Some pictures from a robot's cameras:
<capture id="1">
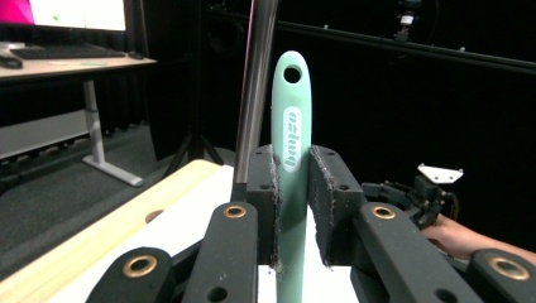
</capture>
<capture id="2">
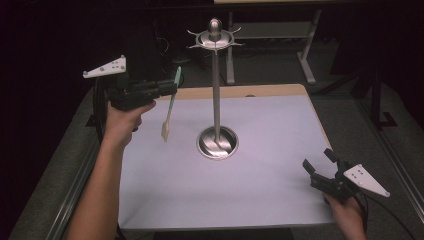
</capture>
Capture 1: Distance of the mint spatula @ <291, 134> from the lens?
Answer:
0.3 ft
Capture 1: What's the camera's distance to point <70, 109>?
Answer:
6.3 ft
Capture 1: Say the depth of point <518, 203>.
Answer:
3.9 ft
